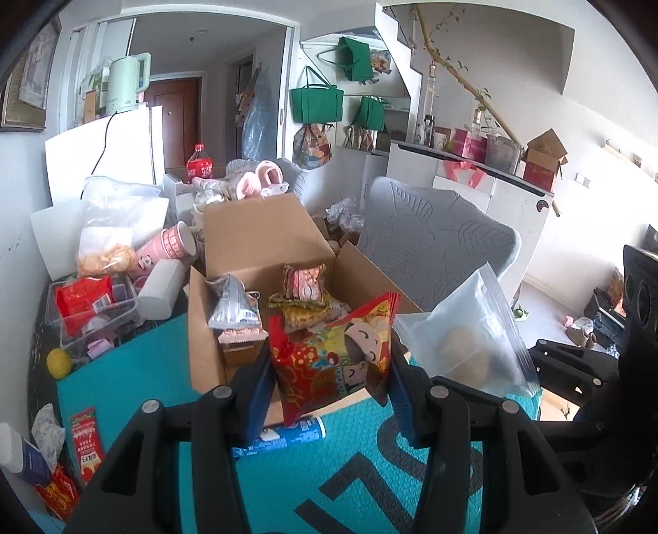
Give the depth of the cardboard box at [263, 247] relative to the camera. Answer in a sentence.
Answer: The depth at the cardboard box at [263, 247] is 44 cm.
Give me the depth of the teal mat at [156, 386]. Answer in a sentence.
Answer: Relative to the camera, the teal mat at [156, 386] sits at a depth of 28 cm.
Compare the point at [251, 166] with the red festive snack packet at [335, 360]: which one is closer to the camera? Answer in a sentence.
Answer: Comparing the point at [251, 166] with the red festive snack packet at [335, 360], the nearer to the camera is the red festive snack packet at [335, 360].
